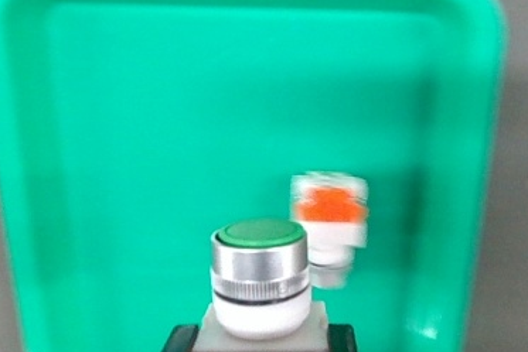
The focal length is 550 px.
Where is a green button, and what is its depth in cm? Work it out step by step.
Position in the image: (255, 233)
Edge pixels: (217, 237), (303, 230)
Apparent size = sqrt((303 - 217)**2 + (237 - 230)**2) = 86 px
Physical size ~ 2.5 cm
Depth = focal length * physical size / apparent size = 550 * 2.5 / 86 = 16.0 cm
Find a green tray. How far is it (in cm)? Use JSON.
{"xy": [160, 89], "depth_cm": 30.8}
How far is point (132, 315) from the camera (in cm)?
35.7
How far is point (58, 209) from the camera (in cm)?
32.4
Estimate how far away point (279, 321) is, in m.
0.150
